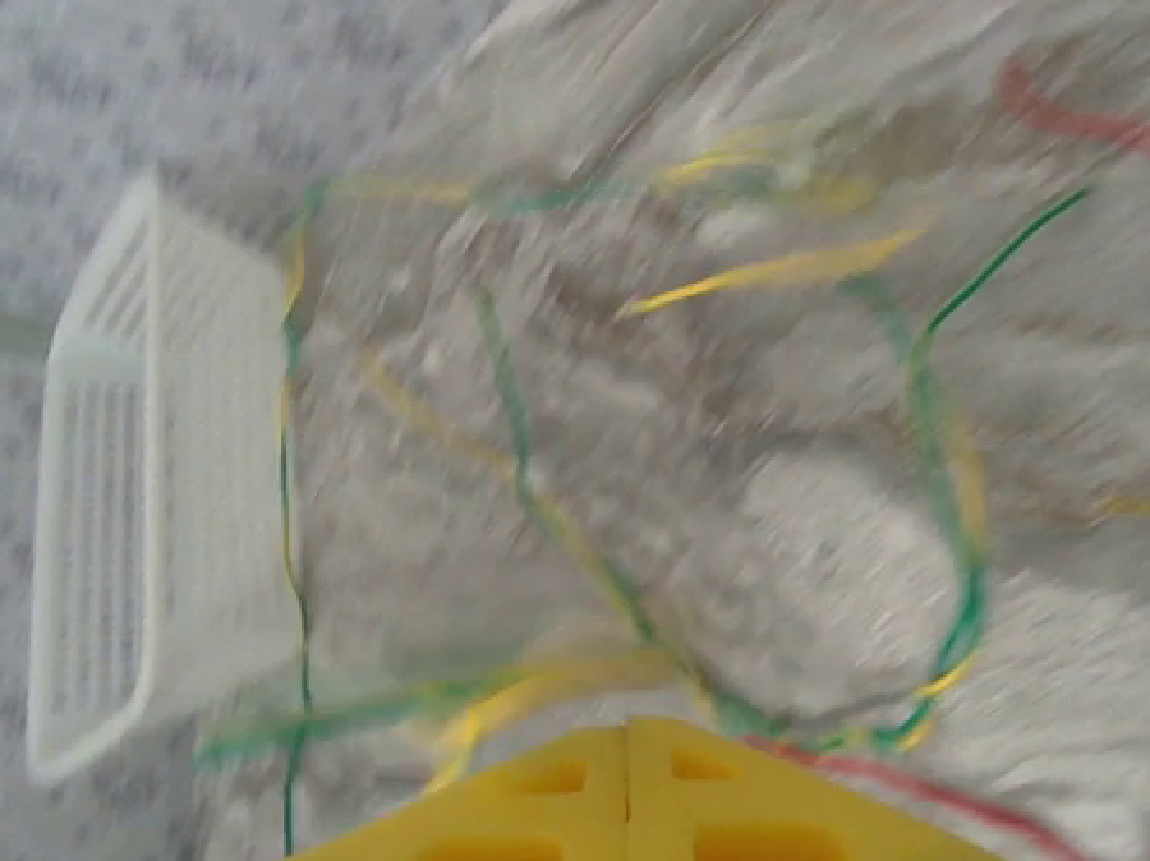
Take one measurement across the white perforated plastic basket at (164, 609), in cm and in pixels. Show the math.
Physical span ~ 30.9 cm
Edge pixels: (160, 721), (183, 211)
Apparent span = sqrt((183 - 160)**2 + (721 - 211)**2) = 511 px
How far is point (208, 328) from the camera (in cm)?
61.6
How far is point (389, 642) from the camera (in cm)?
53.0
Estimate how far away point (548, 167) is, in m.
0.477
